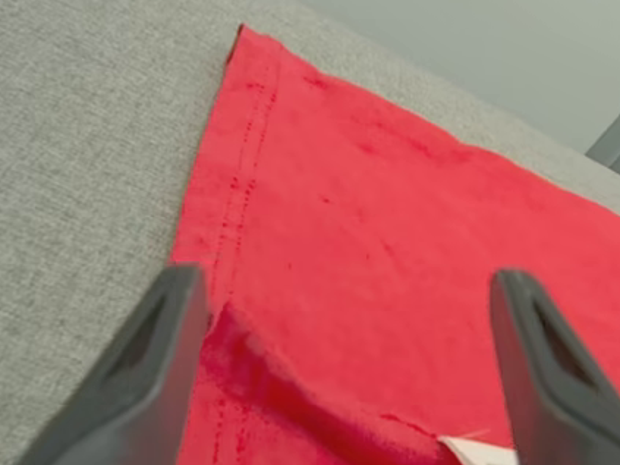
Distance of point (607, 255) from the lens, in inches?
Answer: Somewhere near 10.9 in.
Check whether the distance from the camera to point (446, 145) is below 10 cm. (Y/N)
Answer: N
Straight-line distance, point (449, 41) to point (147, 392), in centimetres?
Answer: Close to 61.6 cm.
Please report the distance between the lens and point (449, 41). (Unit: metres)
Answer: That's 0.649 m.
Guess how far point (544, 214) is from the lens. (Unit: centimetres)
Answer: Somewhere near 27.9 cm.
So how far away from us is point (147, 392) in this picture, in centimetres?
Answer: Approximately 8.1 cm.
